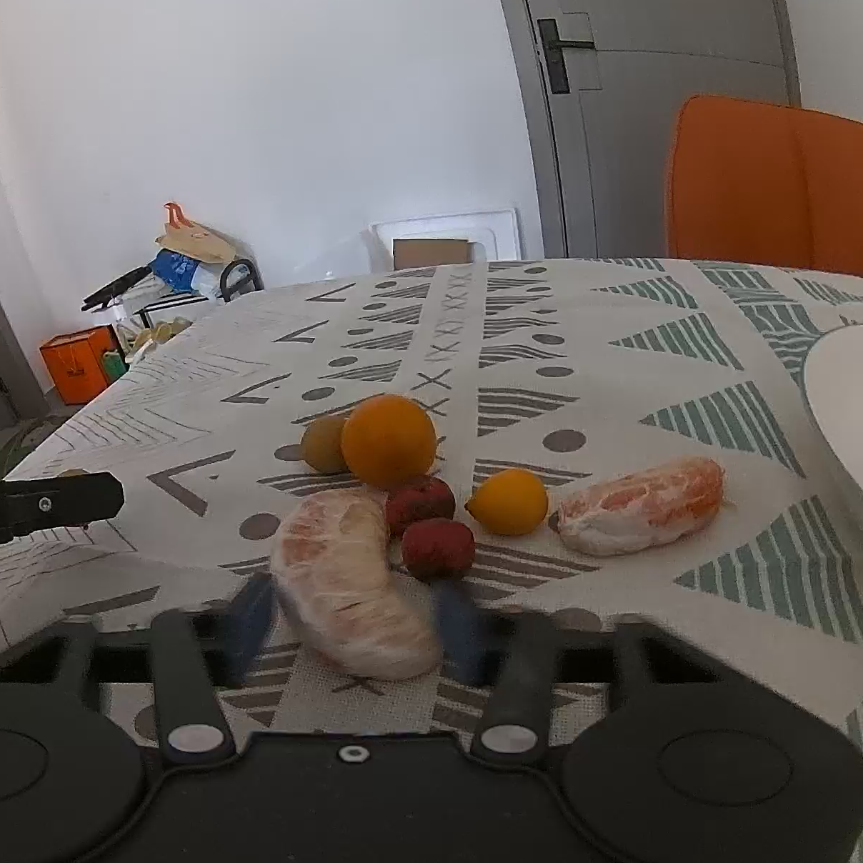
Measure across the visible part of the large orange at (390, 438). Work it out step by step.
Actual span: about 3.7 cm
Endpoints: (344, 458), (431, 421)
Span in the image = sqrt((431 - 344)^2 + (458 - 421)^2) = 95 px
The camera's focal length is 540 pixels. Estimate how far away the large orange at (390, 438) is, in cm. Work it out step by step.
Depth = focal length * actual span / span in the image = 540 * 3.7 / 95 = 21.0 cm
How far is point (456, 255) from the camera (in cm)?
153.6
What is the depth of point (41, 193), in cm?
188.1
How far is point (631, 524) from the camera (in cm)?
15.6
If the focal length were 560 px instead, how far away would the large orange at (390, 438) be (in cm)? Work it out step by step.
Depth = focal length * actual span / span in the image = 560 * 3.7 / 95 = 21.8 cm
